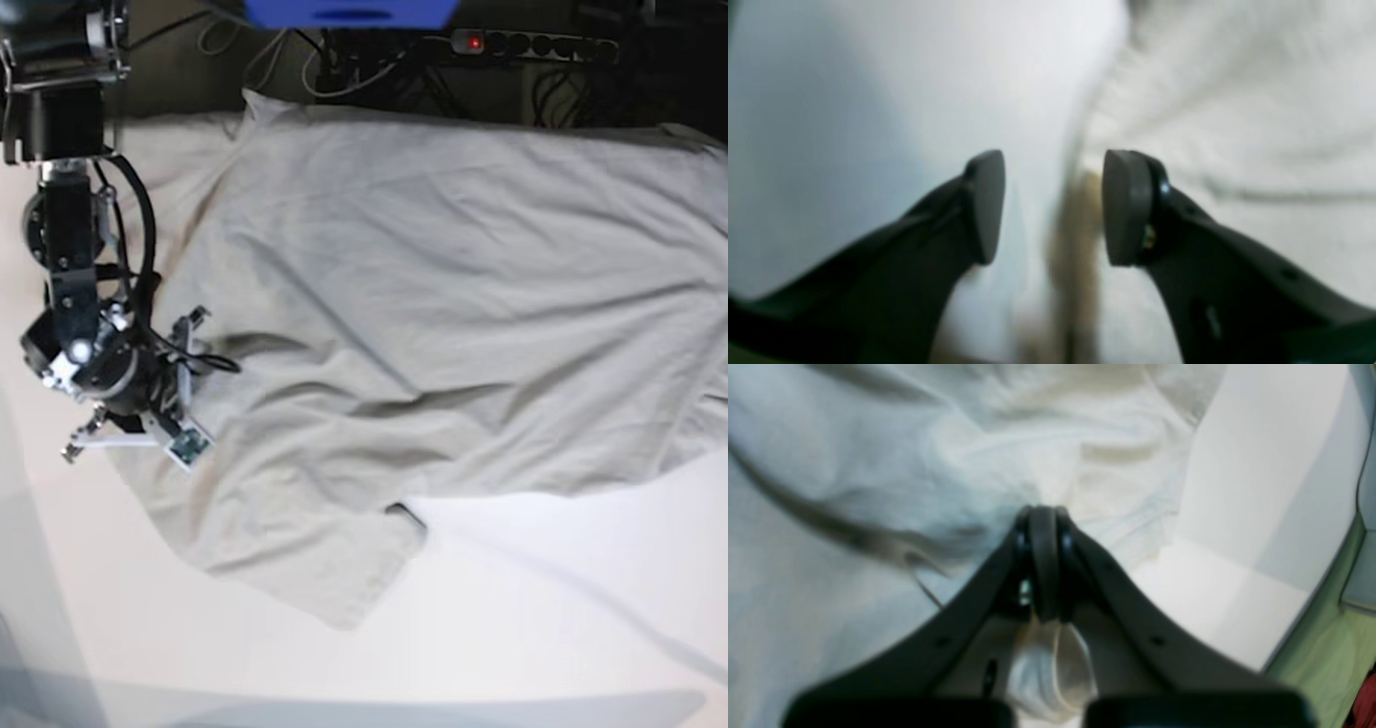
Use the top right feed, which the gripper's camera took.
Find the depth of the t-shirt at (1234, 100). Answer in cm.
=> roughly 14.3 centimeters
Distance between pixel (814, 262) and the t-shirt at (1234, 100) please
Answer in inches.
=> roughly 8.8 inches
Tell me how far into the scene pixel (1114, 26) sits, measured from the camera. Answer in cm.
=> roughly 13.1 centimeters
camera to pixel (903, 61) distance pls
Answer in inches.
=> roughly 4.9 inches
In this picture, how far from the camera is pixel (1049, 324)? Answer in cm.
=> roughly 14.9 centimeters
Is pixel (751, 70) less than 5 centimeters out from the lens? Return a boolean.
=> false
